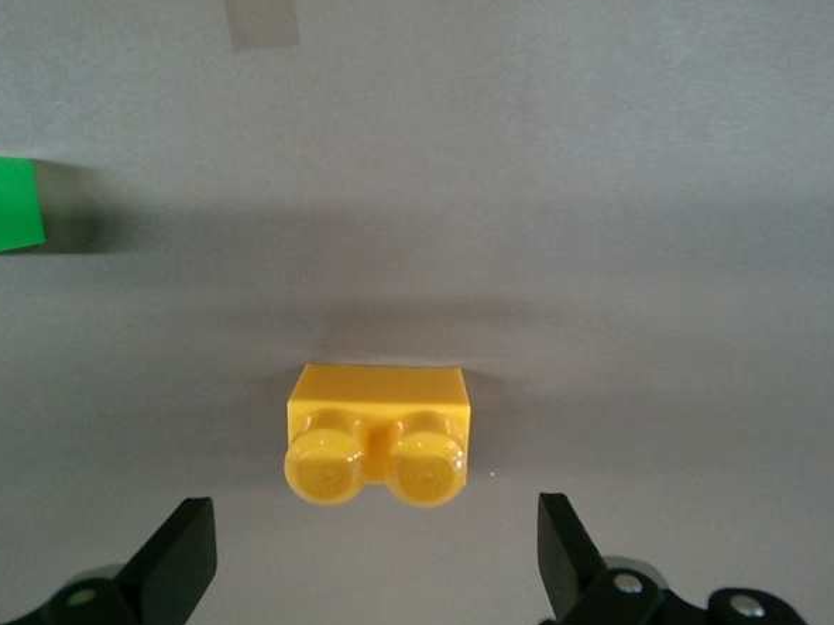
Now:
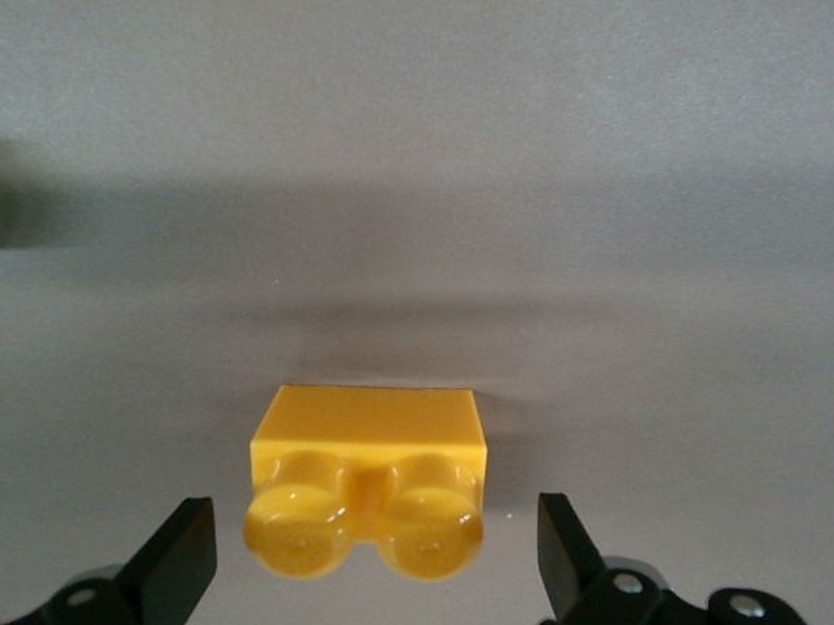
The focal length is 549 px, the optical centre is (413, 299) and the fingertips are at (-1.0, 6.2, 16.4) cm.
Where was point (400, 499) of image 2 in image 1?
[403, 442]
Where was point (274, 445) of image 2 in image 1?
[305, 404]
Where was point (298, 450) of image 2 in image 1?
[324, 408]
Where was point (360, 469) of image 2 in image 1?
[372, 423]
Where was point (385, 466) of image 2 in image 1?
[391, 420]
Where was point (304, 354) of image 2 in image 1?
[325, 339]
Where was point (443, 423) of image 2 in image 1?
[436, 390]
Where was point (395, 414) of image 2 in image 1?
[399, 383]
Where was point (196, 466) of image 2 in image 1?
[237, 429]
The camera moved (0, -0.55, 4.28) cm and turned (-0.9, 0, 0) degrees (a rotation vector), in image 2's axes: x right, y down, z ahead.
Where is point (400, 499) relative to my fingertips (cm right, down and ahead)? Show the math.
In image 1: (403, 442)
Lens distortion: small
Without the rotation = (403, 442) rotated by (0.9, 0, 0) degrees = (403, 433)
Parallax in y = 433 − 499 = -66 px
Pixels from centre = 433 − 299 = 134 px
Depth = (focal length × move down − pixels from centre × move ahead) ÷ parallax = (549 × (-0.55) − 134 × 4.28) ÷ (-66) = (-301.95 − 573.52) ÷ (-66) = -875.47 ÷ (-66) = 13.3 cm
Right of the camera = (x − centre x) × depth ÷ focal length = (400 − 413) × 13.3 ÷ 549 = -0.3 cm
Down from the camera = (y − centre y) × depth ÷ focal length = (499 − 299) × 13.3 ÷ 549 = 4.8 cm
Offset = (right, down, depth) − fingertips = (-0.3, 4.8, 13.3) − (-1.0, 6.2, 16.4) = (0.7, -1.4, -3.1) cm
Is that point where the fingertips would close? maybe
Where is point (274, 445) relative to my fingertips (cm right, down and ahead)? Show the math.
In image 1: (305, 404)
Lens distortion: small
Without the rotation = (305, 404) rotated by (0.9, 0, 0) degrees = (305, 395)
Parallax in y = 395 − 445 = -50 px
Pixels from centre = 395 − 299 = 96 px
Depth = (focal length × move down − pixels from centre × move ahead) ÷ parallax = (549 × (-0.55) − 96 × 4.28) ÷ (-50) = (-301.95 − 410.88) ÷ (-50) = -712.83 ÷ (-50) = 14.3 cm
Right of the camera = (x − centre x) × depth ÷ focal length = (274 − 413) × 14.3 ÷ 549 = -3.6 cm
Down from the camera = (y − centre y) × depth ÷ focal length = (445 − 299) × 14.3 ÷ 549 = 3.8 cm
Offset = (right, down, depth) − fingertips = (-3.6, 3.8, 14.3) − (-1.0, 6.2, 16.4) = (-2.6, -2.4, -2.1) cm
Is that point where the fingertips would close? no
